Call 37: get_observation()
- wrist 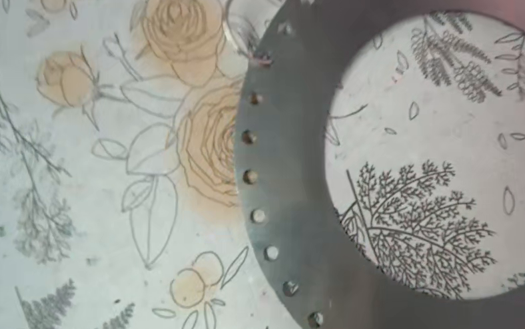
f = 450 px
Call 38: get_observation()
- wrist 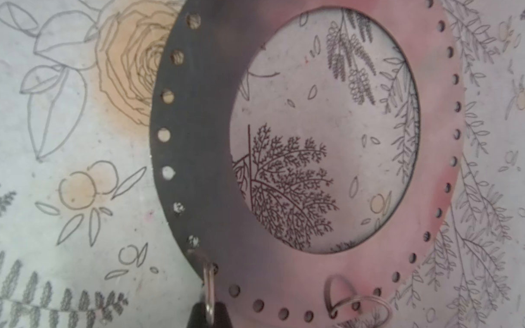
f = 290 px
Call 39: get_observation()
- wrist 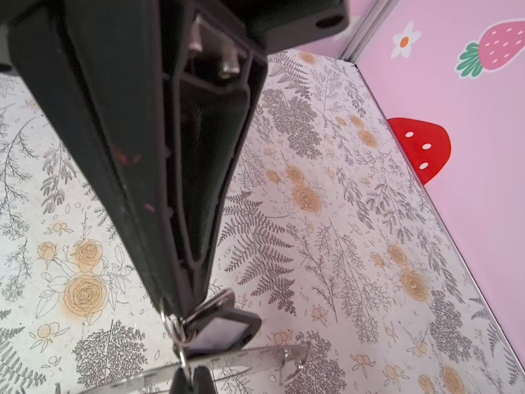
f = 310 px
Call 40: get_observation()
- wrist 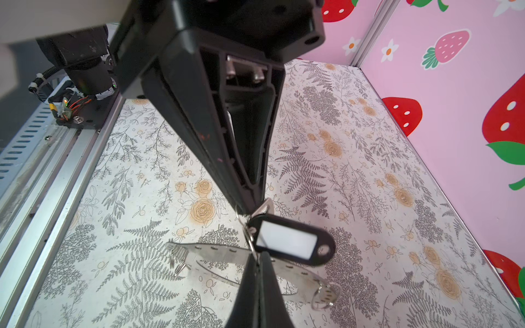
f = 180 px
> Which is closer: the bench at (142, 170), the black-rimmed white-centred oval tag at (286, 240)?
the black-rimmed white-centred oval tag
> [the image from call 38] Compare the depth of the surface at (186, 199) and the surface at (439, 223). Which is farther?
the surface at (439, 223)
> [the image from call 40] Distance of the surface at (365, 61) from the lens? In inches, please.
about 27 in
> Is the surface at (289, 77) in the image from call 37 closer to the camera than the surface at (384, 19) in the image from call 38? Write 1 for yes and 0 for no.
0
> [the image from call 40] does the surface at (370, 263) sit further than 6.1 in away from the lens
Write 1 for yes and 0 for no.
1
